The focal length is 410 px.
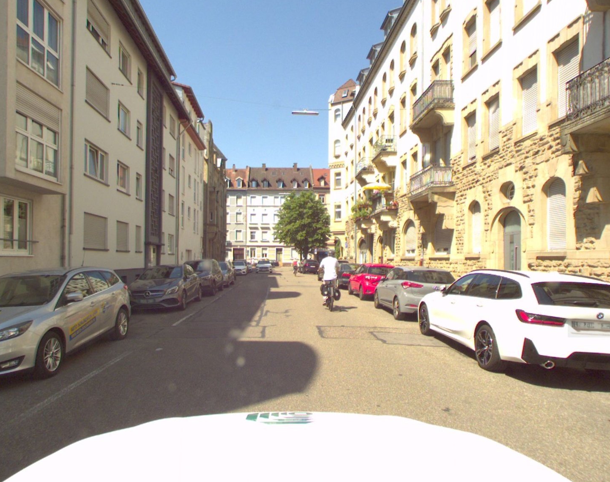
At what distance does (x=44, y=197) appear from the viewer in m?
12.4

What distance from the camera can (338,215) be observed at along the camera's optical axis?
4550cm

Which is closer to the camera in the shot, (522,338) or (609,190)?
(522,338)

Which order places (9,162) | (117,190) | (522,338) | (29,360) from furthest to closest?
(117,190) > (9,162) > (522,338) > (29,360)

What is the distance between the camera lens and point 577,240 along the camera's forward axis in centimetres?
1098

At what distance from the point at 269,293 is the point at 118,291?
35.5ft

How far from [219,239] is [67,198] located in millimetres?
42361

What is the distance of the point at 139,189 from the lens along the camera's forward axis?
2208 centimetres

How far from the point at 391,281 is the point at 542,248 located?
14.6ft

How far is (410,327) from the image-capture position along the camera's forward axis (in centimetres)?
982

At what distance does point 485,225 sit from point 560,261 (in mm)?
4051

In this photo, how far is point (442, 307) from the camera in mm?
7917

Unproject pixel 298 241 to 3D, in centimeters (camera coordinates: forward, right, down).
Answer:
(5793, -114, 19)

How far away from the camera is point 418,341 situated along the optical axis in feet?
26.1

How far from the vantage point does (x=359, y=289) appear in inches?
660

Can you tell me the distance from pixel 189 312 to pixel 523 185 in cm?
1092

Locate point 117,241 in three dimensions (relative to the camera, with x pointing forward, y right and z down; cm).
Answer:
(1866, -888, 4)

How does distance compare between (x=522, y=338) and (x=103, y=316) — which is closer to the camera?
(x=522, y=338)

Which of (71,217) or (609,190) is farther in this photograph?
(71,217)

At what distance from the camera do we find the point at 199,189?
4000cm

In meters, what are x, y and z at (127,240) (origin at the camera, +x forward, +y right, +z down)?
(19.94, -8.98, -0.02)

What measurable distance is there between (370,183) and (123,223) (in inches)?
749

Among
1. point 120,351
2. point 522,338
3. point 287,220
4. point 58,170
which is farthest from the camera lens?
point 287,220
